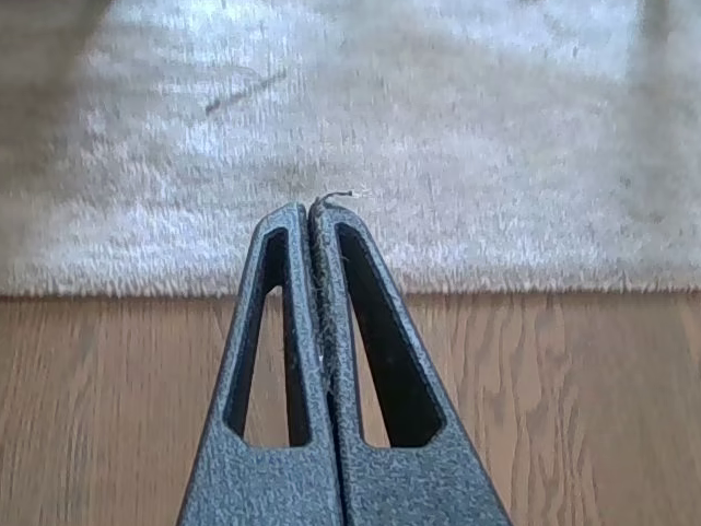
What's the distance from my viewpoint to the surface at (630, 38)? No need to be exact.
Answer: 37 inches
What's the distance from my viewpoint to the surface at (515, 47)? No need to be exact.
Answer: 36 inches
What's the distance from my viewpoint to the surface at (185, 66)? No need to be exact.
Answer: 34 inches
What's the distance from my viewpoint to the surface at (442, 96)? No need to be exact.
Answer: 34 inches
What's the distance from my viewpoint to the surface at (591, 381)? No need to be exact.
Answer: 30 inches
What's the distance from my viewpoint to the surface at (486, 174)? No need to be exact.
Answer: 33 inches
